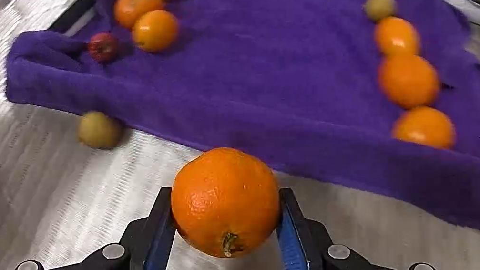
Grasp planning: width of the large orange at 226,210? Roughly is fine. Say it as you would aloud.
thirty-eight millimetres
What's farther from the viewpoint: the purple towel at 269,70 or the large orange at 226,210?
the purple towel
